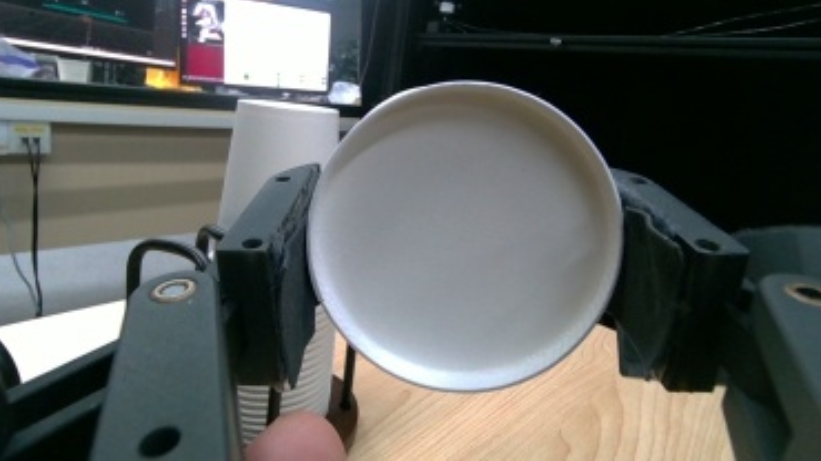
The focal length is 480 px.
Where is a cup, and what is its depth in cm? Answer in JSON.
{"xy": [464, 231], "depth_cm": 9.4}
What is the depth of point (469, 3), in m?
1.414
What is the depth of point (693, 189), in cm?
103.3
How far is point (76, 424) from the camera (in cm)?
6.0
